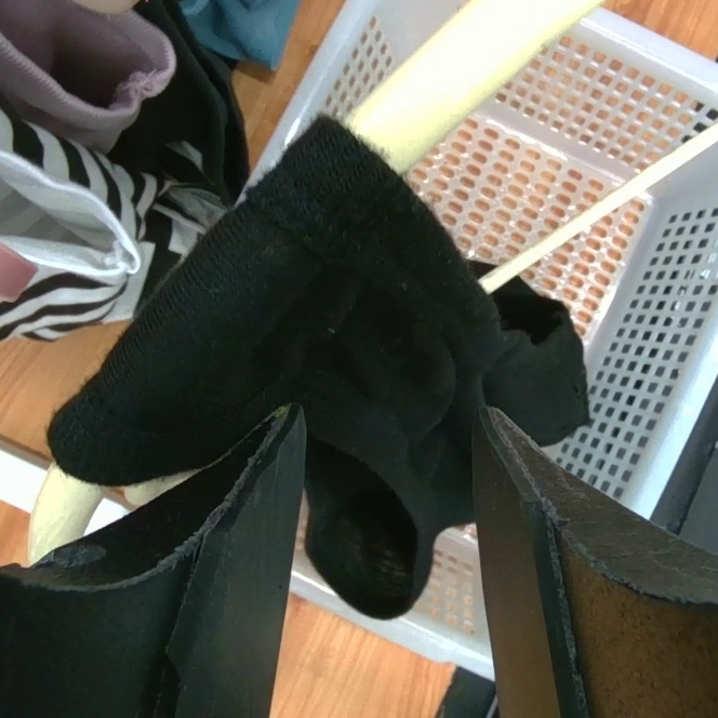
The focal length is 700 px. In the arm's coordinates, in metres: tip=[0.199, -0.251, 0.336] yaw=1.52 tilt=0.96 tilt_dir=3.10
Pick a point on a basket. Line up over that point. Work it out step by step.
Basket: at (620, 94)
Where the gripper would land: (394, 407)
Error right in the picture ~ 0.132 m
Error up in the picture ~ 0.188 m
Picture right, in the arm's axes = (cos(yaw), sin(yaw)) = (cos(1.52), sin(1.52)) = (0.051, 0.999)
Picture up, in the arm's axes = (-sin(yaw), cos(yaw)) = (-0.999, 0.051)
Move = error right * picture right + error up * picture up = 0.132 * (0.051, 0.999) + 0.188 * (-0.999, 0.051) = (-0.181, 0.141) m
New position = tip + move = (0.199, -0.251) + (-0.181, 0.141) = (0.018, -0.110) m
Length of the move = sqrt((-0.181)**2 + 0.141**2) = 0.229 m
Lined up before the move (within 0.02 m)? 0.229 >= 0.02, so no
